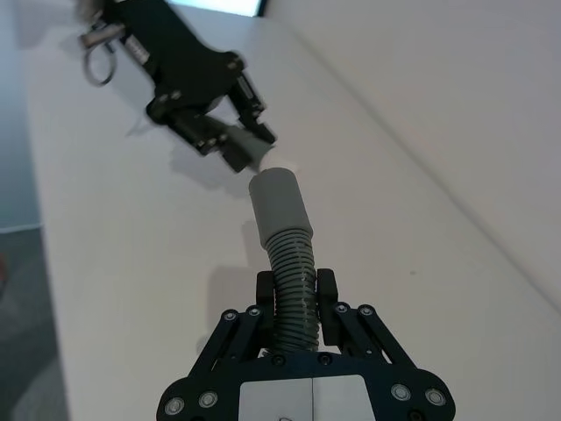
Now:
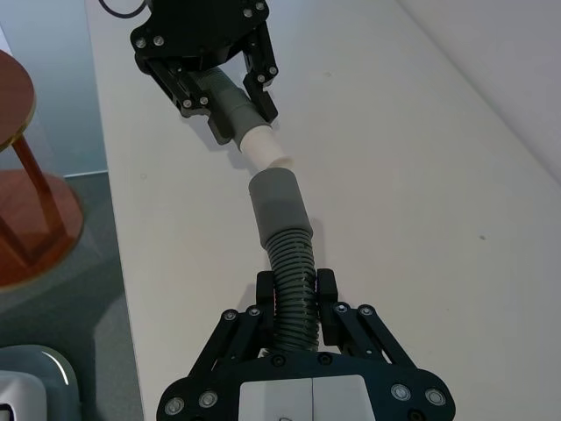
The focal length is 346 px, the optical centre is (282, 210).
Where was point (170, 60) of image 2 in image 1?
moved
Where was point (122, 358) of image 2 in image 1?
out of view
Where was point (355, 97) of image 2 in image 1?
hidden
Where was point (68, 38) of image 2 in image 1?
out of view
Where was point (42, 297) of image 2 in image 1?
out of view
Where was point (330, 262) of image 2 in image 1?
hidden
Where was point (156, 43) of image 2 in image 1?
moved
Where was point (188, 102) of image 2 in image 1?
moved
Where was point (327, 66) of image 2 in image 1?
hidden
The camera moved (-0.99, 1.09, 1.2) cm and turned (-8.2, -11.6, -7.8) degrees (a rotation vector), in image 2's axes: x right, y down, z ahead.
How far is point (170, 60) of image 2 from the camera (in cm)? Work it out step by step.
Same point in image 1: it moved, so can't triangulate
Depth by eye ≈ 20.5 cm
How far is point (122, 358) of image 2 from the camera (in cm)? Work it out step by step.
Same point in image 1: out of view, so can't triangulate
Depth by eye ≈ 81.7 cm
